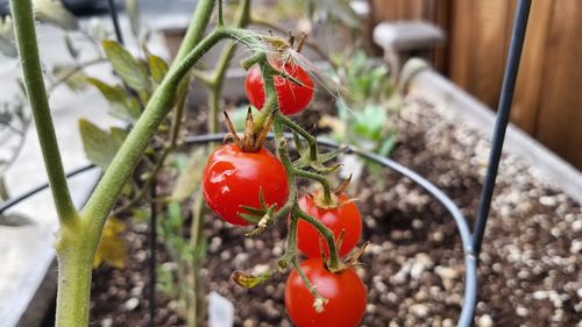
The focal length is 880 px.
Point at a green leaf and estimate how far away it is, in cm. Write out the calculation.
Location: (118, 100)
Endpoints: (87, 77), (139, 116)
Apparent size = sqrt((139 - 87)^2 + (116 - 77)^2) = 65 px
Actual size ≈ 3.1 cm
Depth = focal length * actual size / apparent size = 880 * 3.1 / 65 = 42.0 cm
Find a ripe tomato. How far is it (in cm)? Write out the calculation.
Location: (242, 182)
Endpoints: (203, 185), (286, 177)
Apparent size = sqrt((286 - 203)^2 + (185 - 177)^2) = 83 px
Actual size ≈ 2.6 cm
Depth = focal length * actual size / apparent size = 880 * 2.6 / 83 = 27.6 cm
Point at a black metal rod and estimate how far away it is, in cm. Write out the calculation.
Location: (153, 256)
Endpoints: (151, 326), (154, 178)
Apparent size = sqrt((154 - 151)^2 + (326 - 178)^2) = 148 px
Actual size ≈ 7.8 cm
Depth = focal length * actual size / apparent size = 880 * 7.8 / 148 = 46.4 cm
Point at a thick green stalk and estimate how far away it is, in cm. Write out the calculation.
Location: (142, 135)
Endpoints: (91, 240), (221, 28)
Apparent size = sqrt((221 - 91)^2 + (240 - 28)^2) = 249 px
Actual size ≈ 8.4 cm
Depth = focal length * actual size / apparent size = 880 * 8.4 / 249 = 29.7 cm
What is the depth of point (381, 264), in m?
0.59
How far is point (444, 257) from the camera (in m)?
0.59
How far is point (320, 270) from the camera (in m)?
0.30
